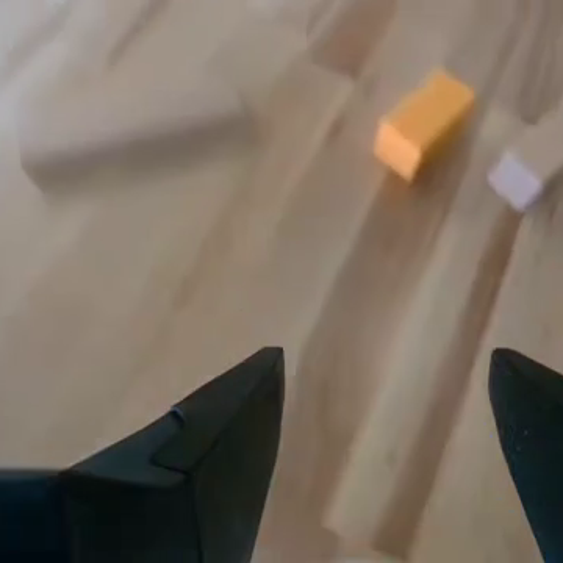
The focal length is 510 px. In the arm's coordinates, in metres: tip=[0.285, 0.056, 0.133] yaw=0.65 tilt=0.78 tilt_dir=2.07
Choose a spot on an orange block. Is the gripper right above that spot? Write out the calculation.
Orange block: pixel (424, 124)
Where the gripper would land: (327, 451)
Offset right in the image ≈ 0.050 m
Offset up in the image ≈ 0.176 m
Image right, in the arm's axes = (cos(yaw), sin(yaw)) = (cos(0.65), sin(0.65)) = (0.796, 0.605)
Image up, in the arm's axes = (-sin(yaw), cos(yaw)) = (-0.605, 0.796)
Move = offset right × image right + offset up × image up = 0.050 × (0.796, 0.605) + 0.176 × (-0.605, 0.796) = (-0.067, 0.170) m
Goal = tip + move = (0.285, 0.056) + (-0.067, 0.170) = (0.218, 0.226) m
Length of the move = √((-0.067)² + 0.170²) = 0.183 m
Lined up (within 0.02 m)? 0.183 ≥ 0.02, so no
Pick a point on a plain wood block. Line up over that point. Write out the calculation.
Plain wood block: pixel (543, 154)
Where the gripper would land: (327, 451)
Offset right in the image ≈ 0.122 m
Offset up in the image ≈ 0.164 m
Image right, in the arm's axes = (cos(yaw), sin(yaw)) = (cos(0.65), sin(0.65)) = (0.796, 0.605)
Image up, in the arm's axes = (-sin(yaw), cos(yaw)) = (-0.605, 0.796)
Move = offset right × image right + offset up × image up = 0.122 × (0.796, 0.605) + 0.164 × (-0.605, 0.796) = (-0.002, 0.204) m
Goal = tip + move = (0.285, 0.056) + (-0.002, 0.204) = (0.283, 0.260) m
Length of the move = √((-0.002)² + 0.204²) = 0.204 m
Already lined up (within 0.02 m)? 0.204 ≥ 0.02, so no
